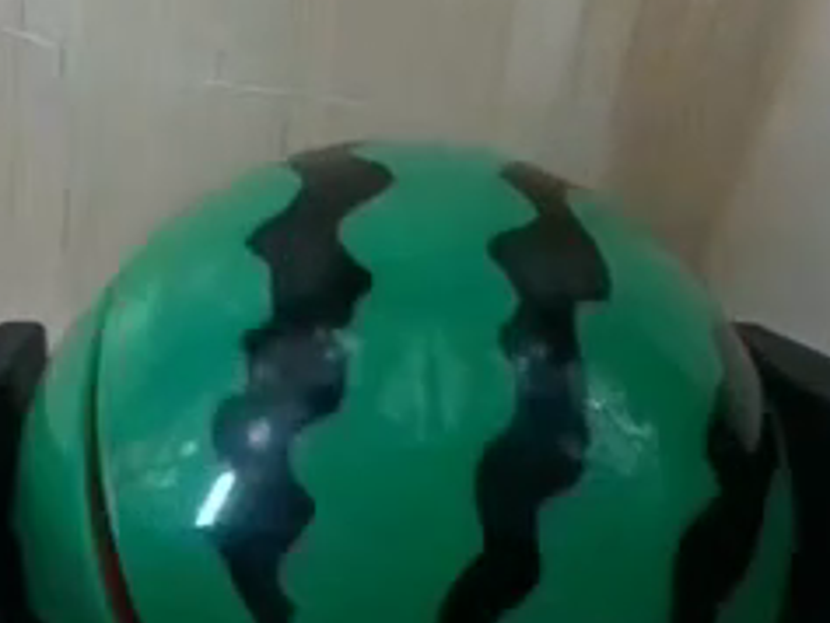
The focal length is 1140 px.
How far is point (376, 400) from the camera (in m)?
0.071
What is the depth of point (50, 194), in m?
0.122
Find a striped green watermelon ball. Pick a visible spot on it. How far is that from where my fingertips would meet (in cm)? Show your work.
Where the fingertips would meet: at (401, 384), depth ≈ 11.0 cm
Striped green watermelon ball: at (407, 495), depth ≈ 7.0 cm
Ahead = object depth - fingertip depth = 7.0 - 11.0 = -4.0 cm
Right of the fingertips ≈ -0.3 cm
Down from the fingertips ≈ 0.0 cm
Distance = sqrt(ahead^2 + right^2 + down^2) = sqrt((-4.0)^2 + (-0.3)^2 + 0.0^2) = 4.0 cm
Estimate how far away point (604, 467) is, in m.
0.072
